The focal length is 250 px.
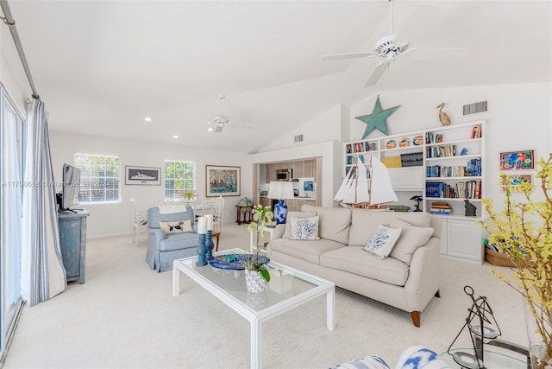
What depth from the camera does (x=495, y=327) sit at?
85.3 inches

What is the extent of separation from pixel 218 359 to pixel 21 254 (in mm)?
2449

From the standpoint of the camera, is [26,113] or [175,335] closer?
[175,335]

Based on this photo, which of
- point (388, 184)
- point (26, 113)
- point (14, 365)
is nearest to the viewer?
point (14, 365)

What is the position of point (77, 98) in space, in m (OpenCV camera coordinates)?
(-3.06, -1.31, 3.81)

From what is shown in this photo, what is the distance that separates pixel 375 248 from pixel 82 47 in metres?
3.63

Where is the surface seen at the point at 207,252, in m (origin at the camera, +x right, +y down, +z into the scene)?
(-0.74, 0.73, 2.67)

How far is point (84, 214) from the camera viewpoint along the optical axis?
122 inches

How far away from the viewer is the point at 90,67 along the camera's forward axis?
289 cm

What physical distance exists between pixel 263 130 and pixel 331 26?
396 centimetres

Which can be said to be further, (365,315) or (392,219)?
(392,219)

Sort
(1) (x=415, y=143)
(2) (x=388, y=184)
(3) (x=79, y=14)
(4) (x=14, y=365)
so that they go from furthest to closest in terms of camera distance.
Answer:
(1) (x=415, y=143)
(2) (x=388, y=184)
(3) (x=79, y=14)
(4) (x=14, y=365)

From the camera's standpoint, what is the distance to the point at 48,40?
89.4 inches

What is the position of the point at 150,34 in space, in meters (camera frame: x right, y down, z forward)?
(-1.22, -1.46, 2.42)

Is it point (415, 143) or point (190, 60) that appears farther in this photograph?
point (415, 143)

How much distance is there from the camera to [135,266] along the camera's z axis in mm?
3717

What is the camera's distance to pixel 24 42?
7.38 ft

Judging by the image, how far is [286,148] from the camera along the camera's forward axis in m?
6.94

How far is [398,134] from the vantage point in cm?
502

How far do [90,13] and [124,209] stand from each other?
4.84 meters

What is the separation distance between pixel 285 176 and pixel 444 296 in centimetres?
521

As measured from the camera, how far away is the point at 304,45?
10.4ft

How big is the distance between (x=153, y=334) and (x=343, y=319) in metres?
1.67
